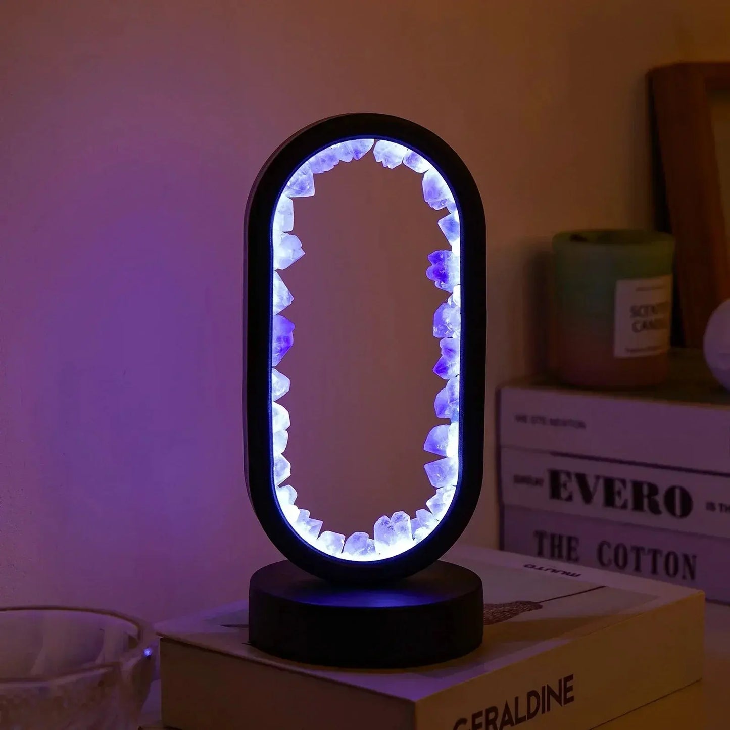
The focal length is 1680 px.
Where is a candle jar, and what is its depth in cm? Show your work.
Location: (613, 307)
Edge pixels: (613, 388), (614, 230)
Span in pixels = √((614 - 613)² + (388 - 230)²) = 158 px
Real span ≈ 9.4 cm
Distance = focal length · real span / span in pixels = 1680 · 9.4 / 158 = 99.9 cm
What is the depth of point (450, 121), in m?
0.965
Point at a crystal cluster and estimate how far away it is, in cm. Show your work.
Location: (446, 367)
Edge pixels: (367, 139), (379, 559)
Span in pixels = √((379 - 367)² + (559 - 139)²) = 420 px
Real span ≈ 17.9 cm
Distance = focal length · real span / span in pixels = 1680 · 17.9 / 420 = 71.6 cm
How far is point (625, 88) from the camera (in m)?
1.155
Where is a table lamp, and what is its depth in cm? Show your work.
Location: (397, 551)
Edge pixels: (367, 113), (367, 665)
Span in pixels = 665 - 113 = 552 px
Real span ≈ 23.2 cm
Distance = focal length · real span / span in pixels = 1680 · 23.2 / 552 = 70.6 cm
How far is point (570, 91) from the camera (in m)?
1.086
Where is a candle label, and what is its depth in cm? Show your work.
Location: (642, 317)
Edge pixels: (634, 357), (649, 279)
Span in pixels = √((649 - 634)² + (357 - 279)²) = 79 px
Real span ≈ 4.7 cm
Distance = focal length · real span / span in pixels = 1680 · 4.7 / 79 = 99.9 cm
